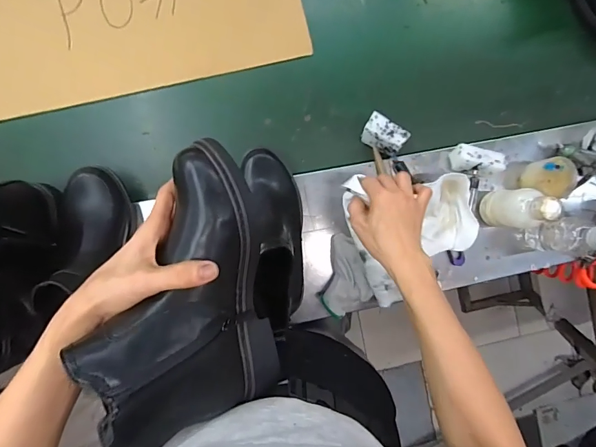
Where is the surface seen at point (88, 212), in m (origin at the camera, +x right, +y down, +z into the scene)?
(-0.274, -0.015, 0.506)

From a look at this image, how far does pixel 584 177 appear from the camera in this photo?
0.579 metres

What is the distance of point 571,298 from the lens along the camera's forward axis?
1.004m

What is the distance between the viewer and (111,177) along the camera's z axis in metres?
0.535

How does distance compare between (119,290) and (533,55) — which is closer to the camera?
(119,290)

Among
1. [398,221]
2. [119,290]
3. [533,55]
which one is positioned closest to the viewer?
[119,290]

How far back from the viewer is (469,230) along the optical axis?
0.558m

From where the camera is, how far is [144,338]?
0.292m

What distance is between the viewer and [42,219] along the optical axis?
0.514m

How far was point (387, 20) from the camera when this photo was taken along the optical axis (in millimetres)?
625

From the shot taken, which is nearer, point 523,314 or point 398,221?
point 398,221

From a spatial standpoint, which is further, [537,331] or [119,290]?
[537,331]

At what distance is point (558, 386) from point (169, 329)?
68.15 inches

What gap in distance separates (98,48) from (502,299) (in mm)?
1506

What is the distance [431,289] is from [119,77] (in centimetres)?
57.7

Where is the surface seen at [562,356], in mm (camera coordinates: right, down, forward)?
(1076, 538, 1437)

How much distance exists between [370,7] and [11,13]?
0.566m

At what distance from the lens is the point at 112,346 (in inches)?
11.14

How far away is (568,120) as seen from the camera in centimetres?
61.3

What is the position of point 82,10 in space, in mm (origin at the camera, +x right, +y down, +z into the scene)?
(-334, -334, 596)

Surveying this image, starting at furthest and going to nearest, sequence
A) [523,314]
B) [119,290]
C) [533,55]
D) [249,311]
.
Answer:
[523,314]
[533,55]
[249,311]
[119,290]

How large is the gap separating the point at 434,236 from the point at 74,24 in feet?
2.128

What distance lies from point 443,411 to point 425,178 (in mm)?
346
